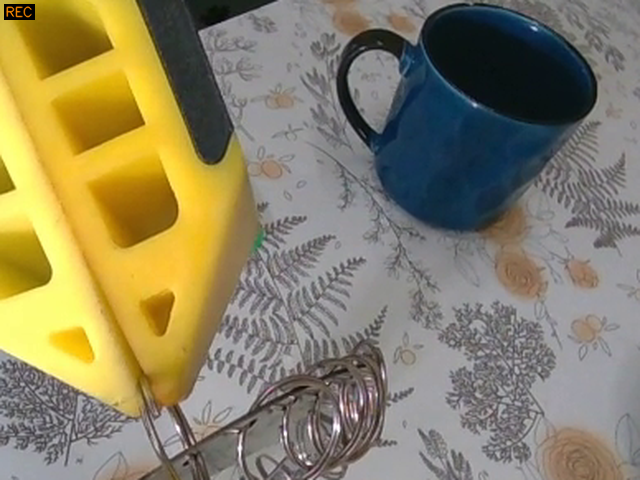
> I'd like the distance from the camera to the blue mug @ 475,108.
290 mm.
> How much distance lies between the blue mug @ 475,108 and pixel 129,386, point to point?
237 mm.
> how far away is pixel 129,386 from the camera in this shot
87 mm.
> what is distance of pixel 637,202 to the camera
419 mm.
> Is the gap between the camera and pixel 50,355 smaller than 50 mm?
No.
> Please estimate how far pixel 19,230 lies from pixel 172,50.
32 mm.
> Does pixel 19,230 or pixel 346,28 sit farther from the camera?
Pixel 346,28.
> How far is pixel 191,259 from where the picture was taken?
87 mm.
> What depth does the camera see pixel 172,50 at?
84 mm.
